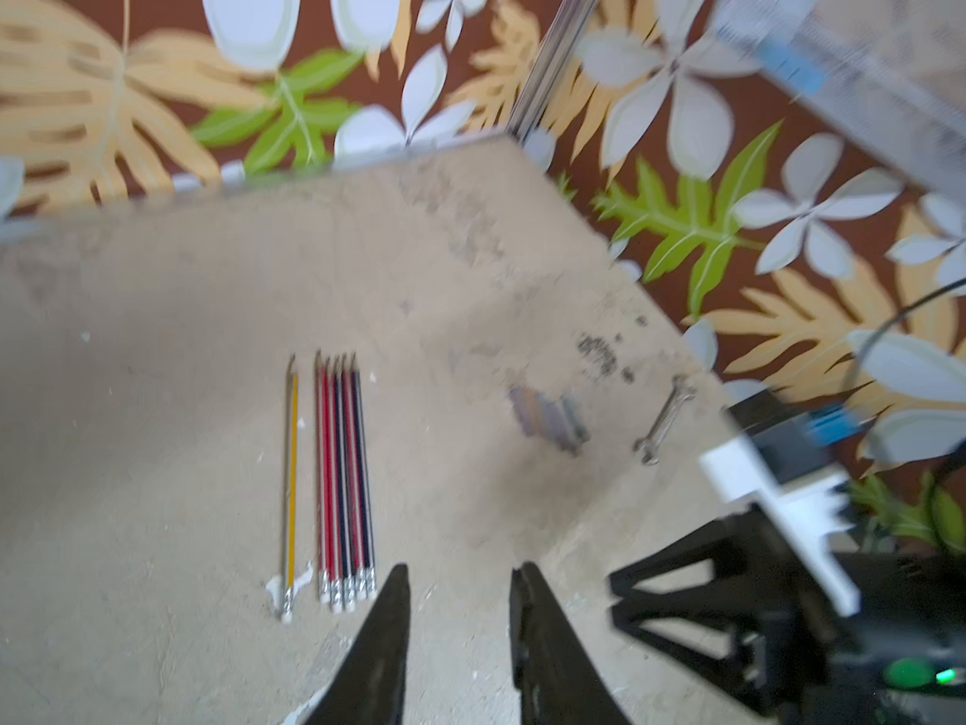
Question: Right or left: which way to slide the gripper toward the yellow pencil at [291, 383]?
(1) right (2) left
Answer: 2

Question: How far past the fingertips, in the pointing direction, is the yellow pencil at [291, 383]?
(1) 4.3 inches (2) 9.2 inches
Answer: 2

